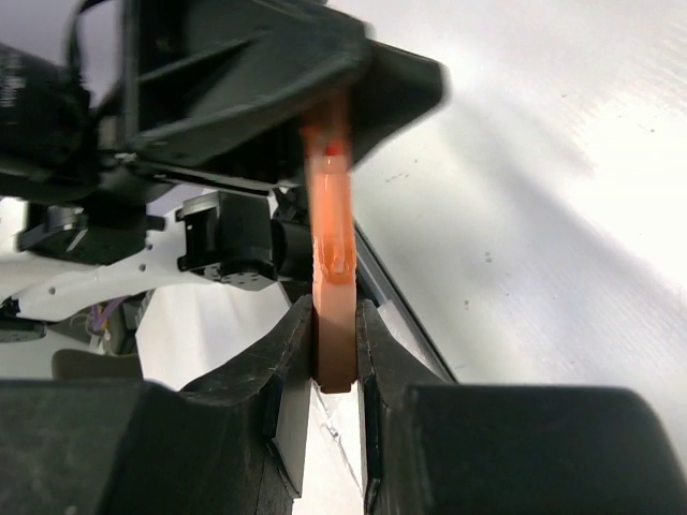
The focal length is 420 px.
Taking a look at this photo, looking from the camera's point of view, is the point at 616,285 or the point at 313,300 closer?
the point at 313,300

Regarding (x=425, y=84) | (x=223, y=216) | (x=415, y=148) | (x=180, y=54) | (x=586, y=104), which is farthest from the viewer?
(x=415, y=148)

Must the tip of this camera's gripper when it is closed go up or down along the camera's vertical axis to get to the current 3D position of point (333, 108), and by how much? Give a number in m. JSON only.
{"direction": "up", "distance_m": 0.065}

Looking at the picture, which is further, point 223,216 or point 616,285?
point 223,216

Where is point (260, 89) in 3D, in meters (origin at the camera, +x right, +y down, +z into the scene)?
(-0.025, -0.045, 0.115)

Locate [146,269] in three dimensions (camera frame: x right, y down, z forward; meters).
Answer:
(-0.182, 0.014, 0.370)

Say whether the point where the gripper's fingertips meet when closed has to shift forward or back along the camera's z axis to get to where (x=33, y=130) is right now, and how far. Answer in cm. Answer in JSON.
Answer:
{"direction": "forward", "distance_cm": 3.1}

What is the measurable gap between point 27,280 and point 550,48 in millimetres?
437

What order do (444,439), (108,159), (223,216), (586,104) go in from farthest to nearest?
(223,216) → (586,104) → (108,159) → (444,439)

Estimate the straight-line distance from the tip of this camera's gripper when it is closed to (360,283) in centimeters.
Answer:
26.9

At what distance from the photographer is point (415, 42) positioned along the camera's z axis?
404 millimetres

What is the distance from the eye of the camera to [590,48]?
286 millimetres

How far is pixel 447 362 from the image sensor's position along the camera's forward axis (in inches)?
13.56

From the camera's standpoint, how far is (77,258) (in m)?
0.28

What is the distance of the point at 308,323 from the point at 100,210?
7.34 inches

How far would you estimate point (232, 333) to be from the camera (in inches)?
23.56

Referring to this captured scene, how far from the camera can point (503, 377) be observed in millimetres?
307

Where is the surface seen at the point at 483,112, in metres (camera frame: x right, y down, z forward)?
(0.107, -0.116, 0.343)

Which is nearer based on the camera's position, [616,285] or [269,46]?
[269,46]

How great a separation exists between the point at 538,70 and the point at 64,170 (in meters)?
0.31

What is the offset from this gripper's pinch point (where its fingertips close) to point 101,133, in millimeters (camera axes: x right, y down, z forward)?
(-112, -76, 46)

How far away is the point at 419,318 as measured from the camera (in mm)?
370

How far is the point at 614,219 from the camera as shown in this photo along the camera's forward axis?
265 millimetres

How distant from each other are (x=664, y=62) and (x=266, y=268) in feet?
1.07

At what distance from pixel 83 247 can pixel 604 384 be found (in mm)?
337

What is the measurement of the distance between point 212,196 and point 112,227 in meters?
0.13

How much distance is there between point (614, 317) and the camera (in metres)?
0.26
